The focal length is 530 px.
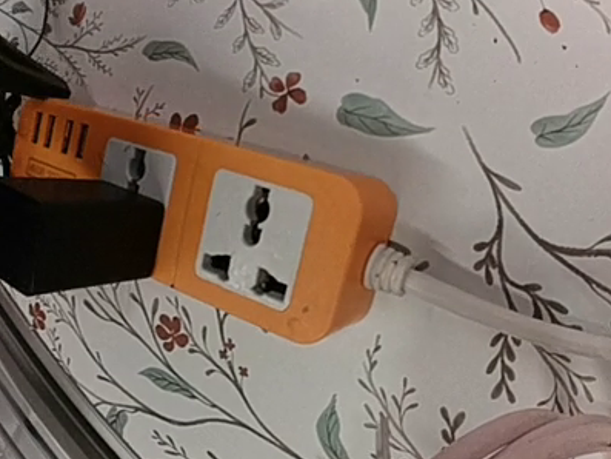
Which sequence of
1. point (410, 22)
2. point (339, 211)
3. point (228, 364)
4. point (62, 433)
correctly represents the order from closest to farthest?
1. point (339, 211)
2. point (410, 22)
3. point (228, 364)
4. point (62, 433)

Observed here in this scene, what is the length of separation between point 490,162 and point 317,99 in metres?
0.061

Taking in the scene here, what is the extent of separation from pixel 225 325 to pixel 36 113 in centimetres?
11.6

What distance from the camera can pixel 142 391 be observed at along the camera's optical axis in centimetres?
21.5

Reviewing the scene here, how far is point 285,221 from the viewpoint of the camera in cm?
14.6

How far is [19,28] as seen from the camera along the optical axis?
24.9 cm

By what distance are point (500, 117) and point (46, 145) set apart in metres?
0.168

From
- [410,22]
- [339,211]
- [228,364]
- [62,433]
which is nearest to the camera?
[339,211]

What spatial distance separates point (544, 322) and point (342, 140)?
0.284ft

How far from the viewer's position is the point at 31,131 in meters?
0.195

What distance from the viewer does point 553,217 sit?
143mm

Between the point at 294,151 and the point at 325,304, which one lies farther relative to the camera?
the point at 294,151

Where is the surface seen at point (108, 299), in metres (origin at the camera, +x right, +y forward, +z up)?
(-0.087, 0.220, -0.030)

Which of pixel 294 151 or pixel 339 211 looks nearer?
pixel 339 211

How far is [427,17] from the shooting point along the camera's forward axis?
0.157 metres

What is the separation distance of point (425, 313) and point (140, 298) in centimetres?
11.8

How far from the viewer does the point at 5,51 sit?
7.30 inches

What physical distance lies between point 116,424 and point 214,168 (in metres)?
0.142

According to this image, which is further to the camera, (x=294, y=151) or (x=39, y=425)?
(x=39, y=425)

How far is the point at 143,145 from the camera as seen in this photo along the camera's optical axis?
0.165 meters

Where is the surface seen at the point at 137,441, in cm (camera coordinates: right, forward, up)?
(-7.8, 21.8, -9.5)

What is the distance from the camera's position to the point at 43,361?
0.252 metres

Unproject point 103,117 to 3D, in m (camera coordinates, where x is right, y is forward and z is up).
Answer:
(-0.072, 0.174, 0.039)
